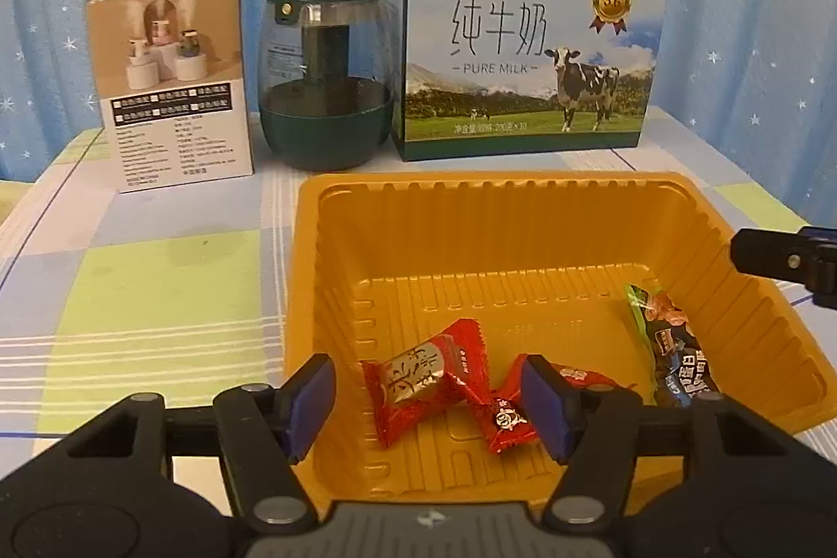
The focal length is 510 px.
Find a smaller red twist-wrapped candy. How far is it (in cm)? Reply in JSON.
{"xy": [444, 370], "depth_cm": 23.2}
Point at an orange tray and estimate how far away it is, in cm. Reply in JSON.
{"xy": [395, 257], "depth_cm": 32.7}
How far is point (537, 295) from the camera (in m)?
0.328
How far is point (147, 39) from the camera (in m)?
0.345
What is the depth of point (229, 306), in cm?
30.8
